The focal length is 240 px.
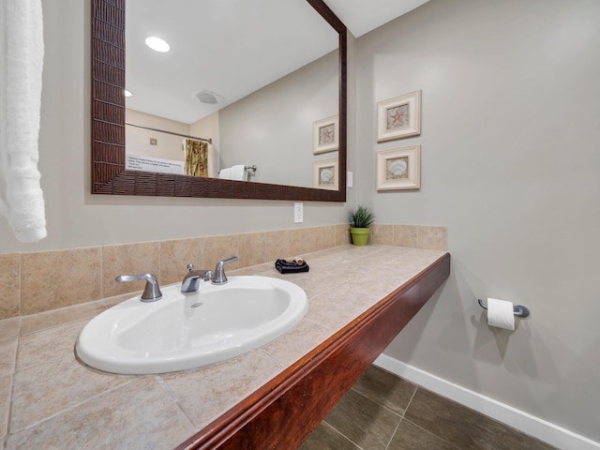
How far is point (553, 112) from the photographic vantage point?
1075 millimetres

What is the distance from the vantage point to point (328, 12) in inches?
56.7

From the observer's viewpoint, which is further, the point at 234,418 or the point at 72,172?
the point at 72,172

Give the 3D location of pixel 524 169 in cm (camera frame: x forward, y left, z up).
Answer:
(115, -109, 27)

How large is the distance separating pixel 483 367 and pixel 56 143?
1.99 m

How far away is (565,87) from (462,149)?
0.43 m

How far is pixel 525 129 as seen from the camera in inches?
44.9

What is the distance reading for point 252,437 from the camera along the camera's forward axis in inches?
12.2

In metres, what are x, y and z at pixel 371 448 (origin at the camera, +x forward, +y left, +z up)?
(1.06, -0.32, -1.00)

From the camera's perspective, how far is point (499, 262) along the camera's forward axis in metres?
1.23

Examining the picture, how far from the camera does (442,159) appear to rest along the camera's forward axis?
4.54 ft

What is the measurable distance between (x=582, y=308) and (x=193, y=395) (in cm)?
157

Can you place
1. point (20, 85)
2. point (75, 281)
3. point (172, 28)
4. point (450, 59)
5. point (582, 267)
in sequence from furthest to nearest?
point (450, 59) → point (582, 267) → point (172, 28) → point (75, 281) → point (20, 85)

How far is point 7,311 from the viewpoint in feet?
1.78

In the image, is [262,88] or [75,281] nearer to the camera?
[75,281]

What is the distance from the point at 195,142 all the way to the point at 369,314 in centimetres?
80

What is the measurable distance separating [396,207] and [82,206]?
1.54 metres

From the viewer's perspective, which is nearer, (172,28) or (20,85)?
(20,85)

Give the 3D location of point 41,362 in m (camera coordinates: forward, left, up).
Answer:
(0.39, 0.43, -0.23)

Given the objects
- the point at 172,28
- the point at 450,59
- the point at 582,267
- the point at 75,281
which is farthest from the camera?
the point at 450,59

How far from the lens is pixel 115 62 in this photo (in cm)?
67

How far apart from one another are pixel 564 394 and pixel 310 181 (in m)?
1.57

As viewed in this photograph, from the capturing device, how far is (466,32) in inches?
51.2
